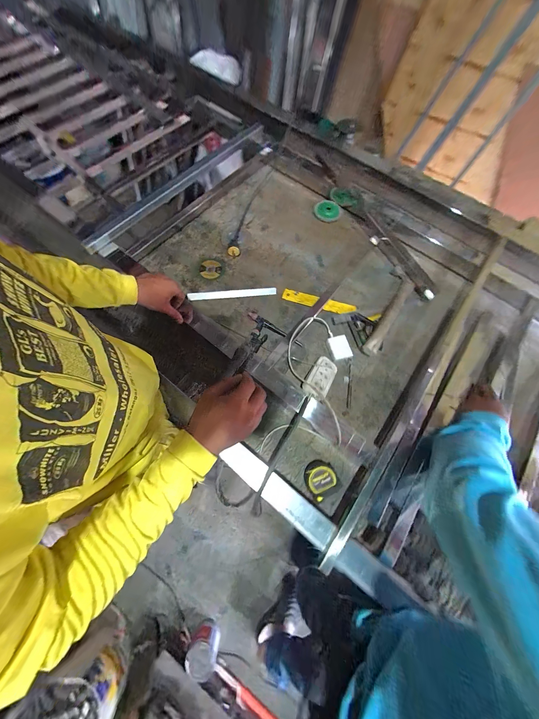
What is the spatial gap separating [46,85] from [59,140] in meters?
0.24

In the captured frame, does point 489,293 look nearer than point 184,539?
Yes

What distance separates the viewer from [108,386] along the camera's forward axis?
263mm

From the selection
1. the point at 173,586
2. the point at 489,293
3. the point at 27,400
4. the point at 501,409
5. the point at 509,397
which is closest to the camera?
the point at 27,400

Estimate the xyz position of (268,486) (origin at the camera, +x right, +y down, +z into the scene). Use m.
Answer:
(-0.003, 0.255, 0.469)

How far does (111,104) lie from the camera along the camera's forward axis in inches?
50.77

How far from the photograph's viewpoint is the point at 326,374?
57.2 cm

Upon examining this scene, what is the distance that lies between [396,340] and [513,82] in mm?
1424

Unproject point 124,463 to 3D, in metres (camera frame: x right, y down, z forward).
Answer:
(-0.206, 0.147, 0.332)

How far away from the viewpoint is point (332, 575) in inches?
38.72

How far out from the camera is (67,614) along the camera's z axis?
225mm

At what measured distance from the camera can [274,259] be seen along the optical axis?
0.76 m

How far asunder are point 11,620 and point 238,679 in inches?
51.15

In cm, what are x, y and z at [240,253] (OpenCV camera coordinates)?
(-9.1, -33.5, 73.9)

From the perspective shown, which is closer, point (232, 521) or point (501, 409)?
point (501, 409)

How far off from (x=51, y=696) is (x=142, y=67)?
2.57m

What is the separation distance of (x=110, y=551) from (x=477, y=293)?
3.287 ft

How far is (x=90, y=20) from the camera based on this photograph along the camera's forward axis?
3.869ft

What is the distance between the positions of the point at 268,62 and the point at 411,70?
782 mm

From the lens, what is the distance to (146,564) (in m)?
1.04

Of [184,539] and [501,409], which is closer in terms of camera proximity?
[501,409]

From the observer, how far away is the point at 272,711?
35.34 inches

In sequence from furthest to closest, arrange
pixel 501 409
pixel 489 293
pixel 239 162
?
pixel 239 162
pixel 489 293
pixel 501 409
